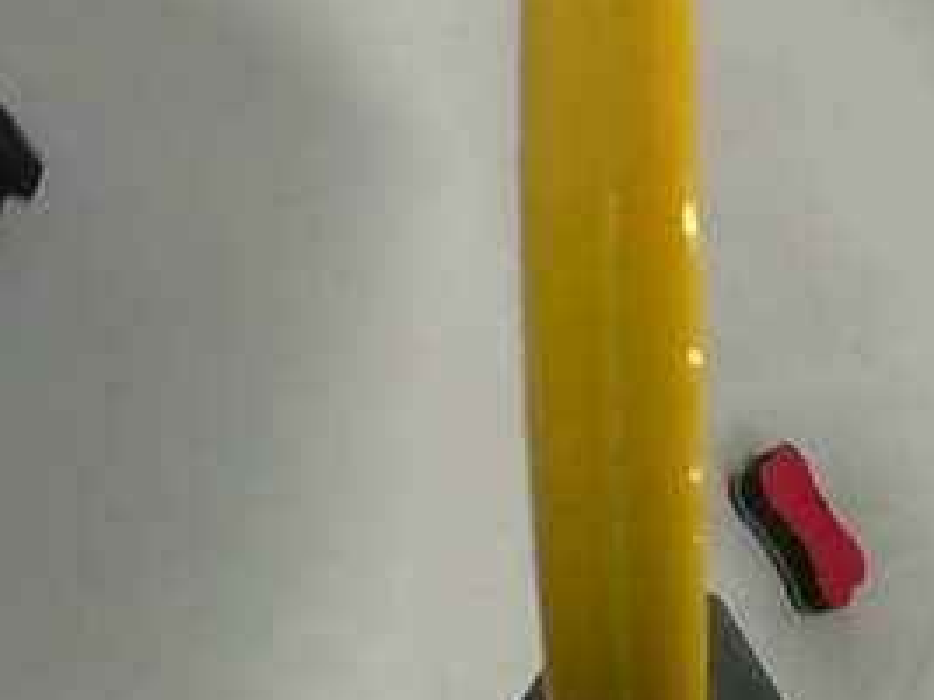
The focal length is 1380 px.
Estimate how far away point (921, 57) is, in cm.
89.5
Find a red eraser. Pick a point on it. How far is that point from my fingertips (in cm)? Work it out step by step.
Where the fingertips would meet: at (656, 617), depth ≈ 14.9 cm
Red eraser: at (778, 498), depth ≈ 58.8 cm
Forward = object depth − fingertip depth = 58.8 − 14.9 = 43.9 cm
Right of the fingertips ≈ 4.7 cm
Down from the fingertips ≈ 0.0 cm
Straight-line distance = √(forward² + right² + down²) = √(43.9² + 4.7² + 0.0²) = 44.2 cm
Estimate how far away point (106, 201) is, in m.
0.413
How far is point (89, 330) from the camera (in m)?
0.395
